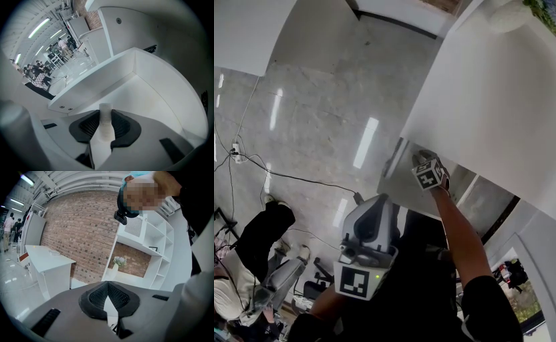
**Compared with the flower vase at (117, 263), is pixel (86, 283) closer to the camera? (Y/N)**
N

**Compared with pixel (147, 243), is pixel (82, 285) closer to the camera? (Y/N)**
N

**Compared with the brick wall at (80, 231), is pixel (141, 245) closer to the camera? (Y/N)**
Y

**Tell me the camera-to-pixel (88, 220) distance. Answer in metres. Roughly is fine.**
0.76

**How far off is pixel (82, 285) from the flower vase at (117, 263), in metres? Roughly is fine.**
0.81

